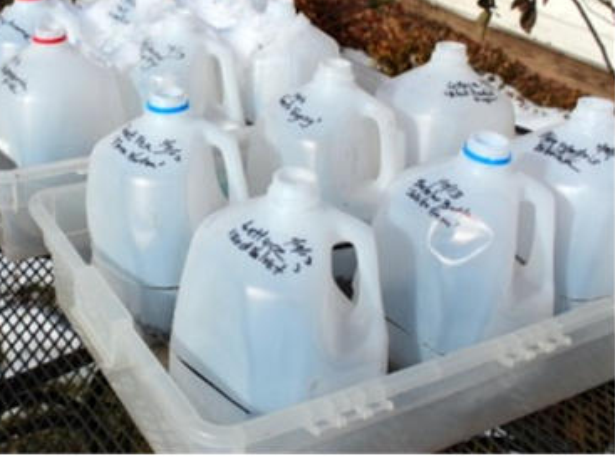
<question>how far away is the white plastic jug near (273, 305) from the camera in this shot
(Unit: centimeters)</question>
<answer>Its depth is about 105.5 centimeters.</answer>
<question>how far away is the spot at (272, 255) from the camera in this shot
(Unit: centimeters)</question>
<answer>Its depth is about 106.2 centimeters.</answer>
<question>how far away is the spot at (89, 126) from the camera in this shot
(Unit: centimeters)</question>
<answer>Its depth is about 142.7 centimeters.</answer>
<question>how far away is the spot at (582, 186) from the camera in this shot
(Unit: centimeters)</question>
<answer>Its depth is about 122.1 centimeters.</answer>
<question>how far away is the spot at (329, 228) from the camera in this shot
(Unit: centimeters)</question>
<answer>Its depth is about 108.2 centimeters.</answer>
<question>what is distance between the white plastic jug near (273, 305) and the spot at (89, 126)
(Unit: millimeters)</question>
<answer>Just about 457 millimeters.</answer>
